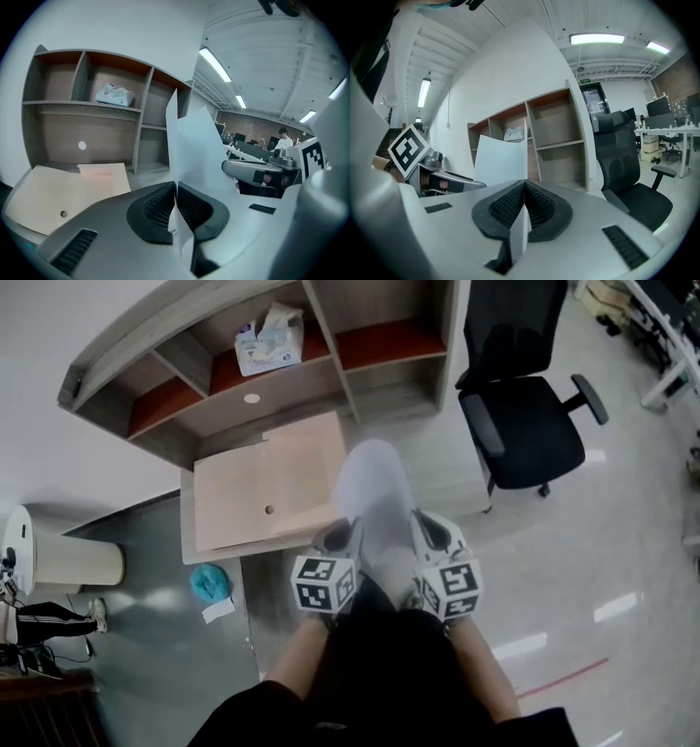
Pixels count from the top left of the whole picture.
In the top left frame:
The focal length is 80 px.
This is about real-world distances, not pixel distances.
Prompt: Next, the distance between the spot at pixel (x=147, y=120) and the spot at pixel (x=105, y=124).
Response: 24.3 cm

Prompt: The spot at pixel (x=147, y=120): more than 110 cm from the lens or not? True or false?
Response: False

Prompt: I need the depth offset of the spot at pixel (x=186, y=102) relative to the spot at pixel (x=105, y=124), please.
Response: 10.8 cm

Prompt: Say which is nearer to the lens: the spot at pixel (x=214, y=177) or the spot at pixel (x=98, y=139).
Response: The spot at pixel (x=214, y=177)

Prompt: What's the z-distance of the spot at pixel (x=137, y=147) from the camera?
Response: 38.3 cm

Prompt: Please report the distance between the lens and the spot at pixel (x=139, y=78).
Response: 38.2 cm

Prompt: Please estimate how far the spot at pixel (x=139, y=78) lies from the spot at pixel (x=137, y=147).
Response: 38.9 cm

